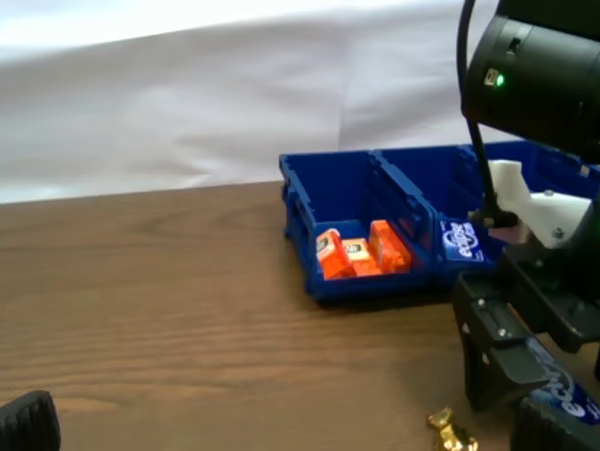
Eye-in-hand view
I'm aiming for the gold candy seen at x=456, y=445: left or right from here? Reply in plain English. My answer: right.
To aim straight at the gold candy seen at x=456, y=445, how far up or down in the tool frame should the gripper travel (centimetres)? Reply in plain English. Roughly 14.9 centimeters down.
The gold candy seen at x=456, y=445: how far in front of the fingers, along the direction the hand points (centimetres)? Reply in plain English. Approximately 13.0 centimeters.
